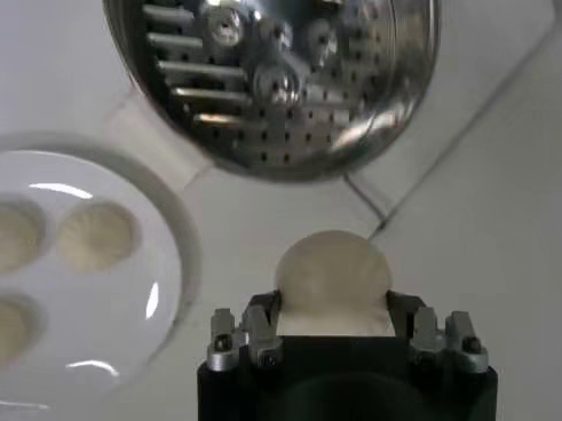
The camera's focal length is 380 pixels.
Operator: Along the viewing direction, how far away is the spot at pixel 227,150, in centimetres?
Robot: 40.0cm
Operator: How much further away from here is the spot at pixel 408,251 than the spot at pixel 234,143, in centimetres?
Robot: 24.1cm
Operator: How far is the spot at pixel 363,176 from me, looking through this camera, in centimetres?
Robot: 60.1cm
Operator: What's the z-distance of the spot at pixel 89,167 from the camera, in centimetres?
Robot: 47.6cm
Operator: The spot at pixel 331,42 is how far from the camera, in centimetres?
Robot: 40.4cm
